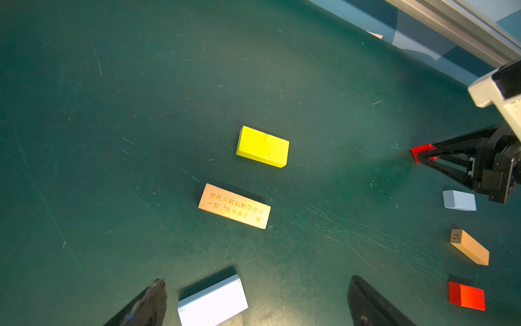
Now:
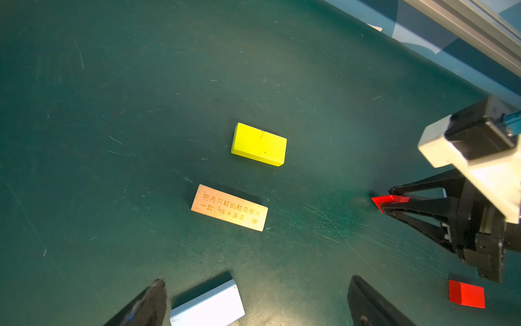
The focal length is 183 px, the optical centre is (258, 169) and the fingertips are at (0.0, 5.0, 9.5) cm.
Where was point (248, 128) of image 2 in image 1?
[253, 131]
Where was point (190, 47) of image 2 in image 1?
[199, 55]
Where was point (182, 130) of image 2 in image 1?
[190, 132]
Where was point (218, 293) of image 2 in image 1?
[222, 286]
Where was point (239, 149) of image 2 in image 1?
[244, 150]
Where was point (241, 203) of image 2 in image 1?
[245, 202]
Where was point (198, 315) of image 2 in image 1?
[203, 306]
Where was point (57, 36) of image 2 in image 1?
[78, 46]
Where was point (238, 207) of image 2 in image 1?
[242, 205]
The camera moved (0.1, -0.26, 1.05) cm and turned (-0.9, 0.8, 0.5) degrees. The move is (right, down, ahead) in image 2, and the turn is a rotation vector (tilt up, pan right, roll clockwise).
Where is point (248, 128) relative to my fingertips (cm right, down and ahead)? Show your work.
Same point in image 1: (253, 131)
Lens distortion: small
Corrected for the turn = (253, 131) rotated by (0.9, -0.8, -0.5) degrees = (250, 128)
Shift in x = 250 - 248 = 2 px, too small to triangulate
Estimated depth ≈ 19.3 cm
Right of the camera ≈ -1.0 cm
Down from the camera ≈ -4.0 cm
From the fingertips = (right, down, depth) - fingertips = (-1.0, -4.0, 19.3) - (0.0, 5.0, 9.5) = (-1.0, -9.0, 9.8) cm
Would the fingertips close on that exact spot? no
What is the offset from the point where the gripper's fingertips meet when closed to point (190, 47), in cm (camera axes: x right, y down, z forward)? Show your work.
Same point in image 1: (199, 55)
Lens distortion: small
Corrected for the turn = (199, 55) rotated by (0.9, -0.8, -0.5) degrees = (195, 51)
Shift in x = 195 - 190 = 5 px, too small to triangulate
Estimated depth ≈ 20.8 cm
Right of the camera ≈ -7.7 cm
Down from the camera ≈ -13.0 cm
From the fingertips = (right, down, depth) - fingertips = (-7.7, -13.0, 20.8) - (0.0, 5.0, 9.5) = (-7.7, -18.0, 11.3) cm
Would the fingertips close on that exact spot? no
